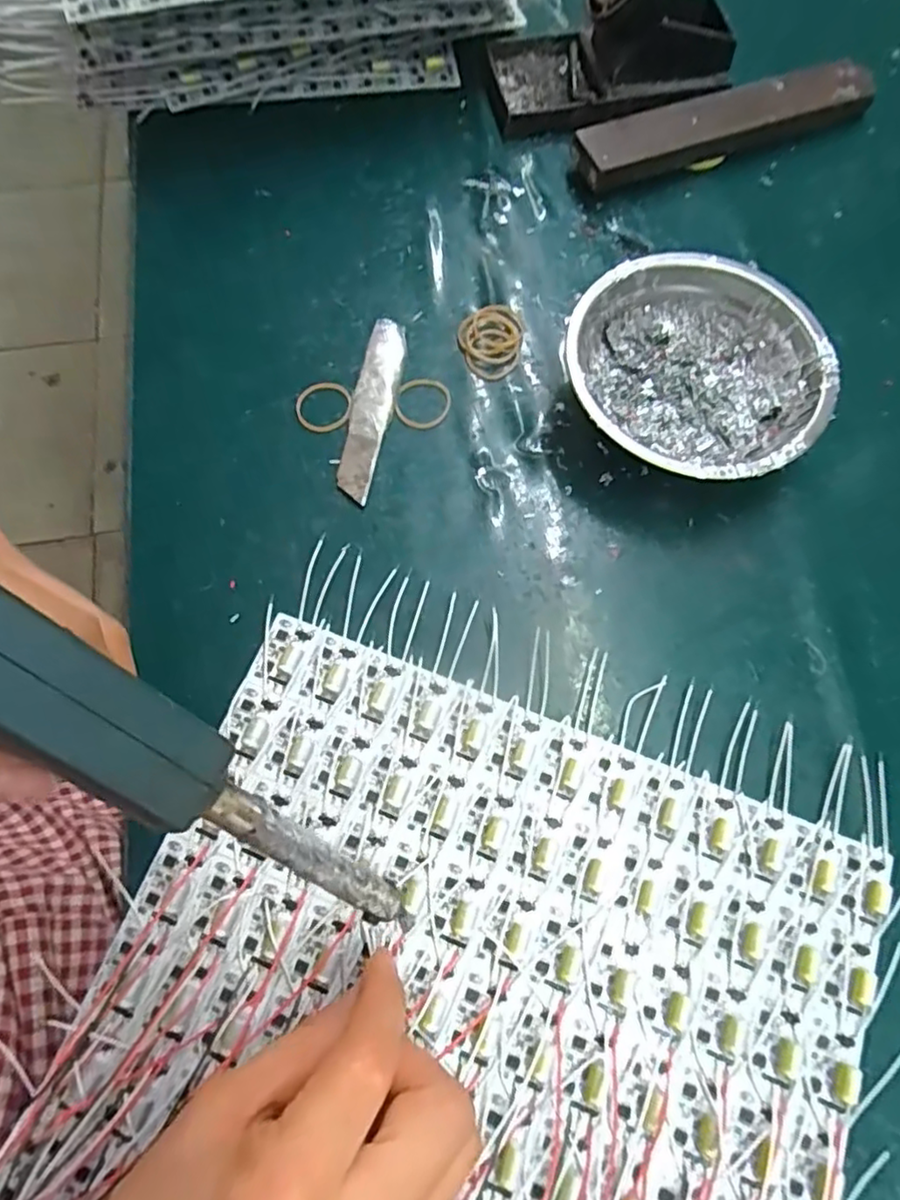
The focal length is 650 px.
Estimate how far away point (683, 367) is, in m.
0.307
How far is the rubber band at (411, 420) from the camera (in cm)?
34.5
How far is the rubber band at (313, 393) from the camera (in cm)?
34.2
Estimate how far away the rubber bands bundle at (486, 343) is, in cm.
35.6
